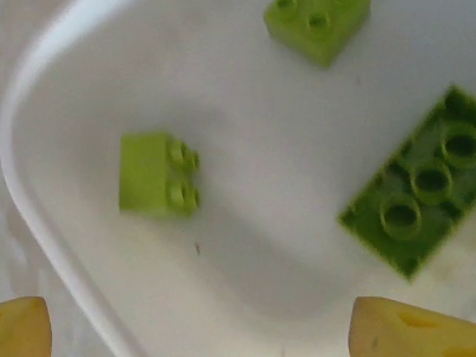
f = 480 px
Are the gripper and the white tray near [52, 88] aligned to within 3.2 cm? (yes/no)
No.
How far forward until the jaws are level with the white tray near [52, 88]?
10.7 cm.
